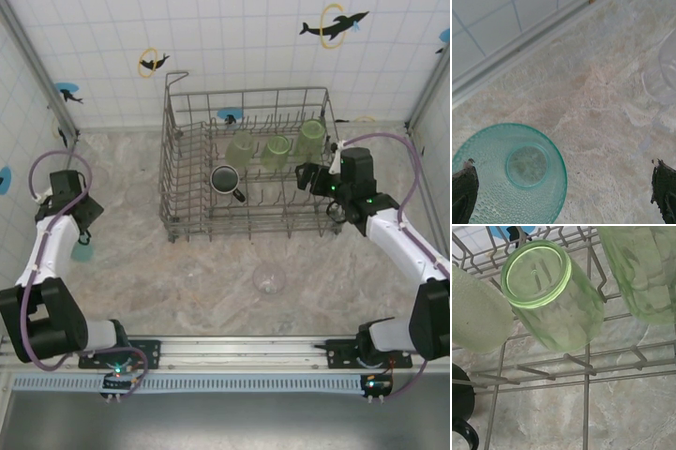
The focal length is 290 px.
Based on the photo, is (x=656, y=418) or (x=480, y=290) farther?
(x=480, y=290)

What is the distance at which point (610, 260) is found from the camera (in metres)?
0.220

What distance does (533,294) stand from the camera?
0.241m

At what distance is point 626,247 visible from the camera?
19.0 centimetres

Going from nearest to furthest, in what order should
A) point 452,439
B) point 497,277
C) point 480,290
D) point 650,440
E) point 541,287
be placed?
point 541,287 → point 650,440 → point 480,290 → point 452,439 → point 497,277

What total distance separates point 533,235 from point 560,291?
23.7 centimetres

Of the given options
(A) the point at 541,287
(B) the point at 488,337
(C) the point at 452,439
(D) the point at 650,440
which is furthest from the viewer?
(C) the point at 452,439

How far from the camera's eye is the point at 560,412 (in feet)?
1.045

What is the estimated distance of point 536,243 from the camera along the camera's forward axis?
255mm

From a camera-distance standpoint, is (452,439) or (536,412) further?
(452,439)

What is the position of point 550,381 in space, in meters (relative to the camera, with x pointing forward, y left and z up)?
(0.344, 0.016, -0.051)

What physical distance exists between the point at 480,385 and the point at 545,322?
13.7cm

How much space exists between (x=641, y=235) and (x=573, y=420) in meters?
0.201

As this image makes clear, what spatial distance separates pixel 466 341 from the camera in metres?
0.315

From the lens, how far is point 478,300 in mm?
291

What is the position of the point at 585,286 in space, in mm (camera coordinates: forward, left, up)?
(260, -18, 44)

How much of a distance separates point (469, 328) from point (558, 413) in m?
0.131

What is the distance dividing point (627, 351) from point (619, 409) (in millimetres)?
65

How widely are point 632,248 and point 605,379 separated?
0.161 m

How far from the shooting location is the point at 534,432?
0.320 metres

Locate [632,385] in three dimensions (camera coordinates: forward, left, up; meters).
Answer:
(0.300, -0.071, -0.049)

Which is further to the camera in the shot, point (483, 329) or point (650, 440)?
point (483, 329)

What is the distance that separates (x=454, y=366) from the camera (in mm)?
340
